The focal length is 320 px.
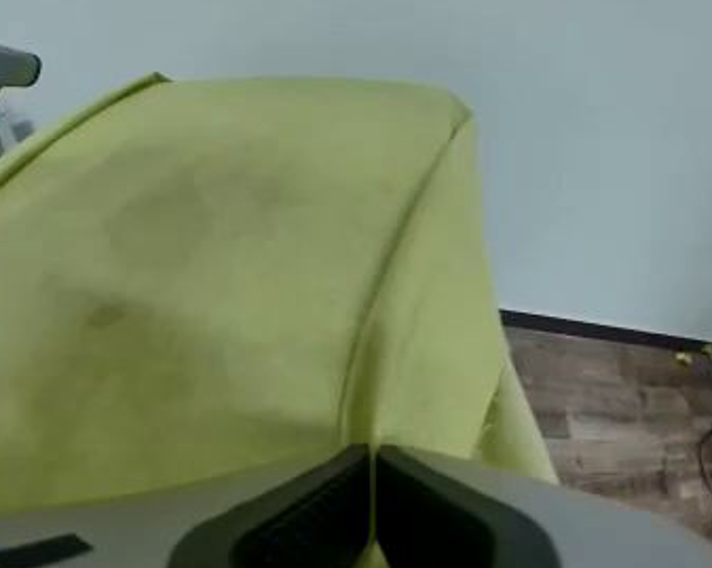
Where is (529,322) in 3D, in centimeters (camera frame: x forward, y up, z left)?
(88.5, -11.7, -52.6)

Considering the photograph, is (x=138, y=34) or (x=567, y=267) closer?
(x=138, y=34)

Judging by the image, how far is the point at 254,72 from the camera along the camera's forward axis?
0.611m

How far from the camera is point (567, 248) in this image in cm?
76.0

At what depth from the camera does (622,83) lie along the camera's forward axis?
454 mm

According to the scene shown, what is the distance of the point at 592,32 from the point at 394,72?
15.70 inches

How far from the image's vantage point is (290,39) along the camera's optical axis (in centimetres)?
55.1

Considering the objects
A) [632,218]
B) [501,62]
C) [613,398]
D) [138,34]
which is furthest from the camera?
[613,398]

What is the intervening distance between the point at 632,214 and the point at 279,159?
0.868 metres

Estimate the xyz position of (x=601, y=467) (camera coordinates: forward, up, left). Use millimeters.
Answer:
(606, -469, -610)

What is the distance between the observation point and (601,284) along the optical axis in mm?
814

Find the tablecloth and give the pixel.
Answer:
[193,262]

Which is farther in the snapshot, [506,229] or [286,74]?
[506,229]

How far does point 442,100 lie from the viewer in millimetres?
384

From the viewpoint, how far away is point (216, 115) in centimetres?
33.5

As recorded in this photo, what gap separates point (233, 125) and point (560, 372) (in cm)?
95.6

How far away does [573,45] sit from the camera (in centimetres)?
44.0

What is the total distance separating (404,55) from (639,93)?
1.631ft
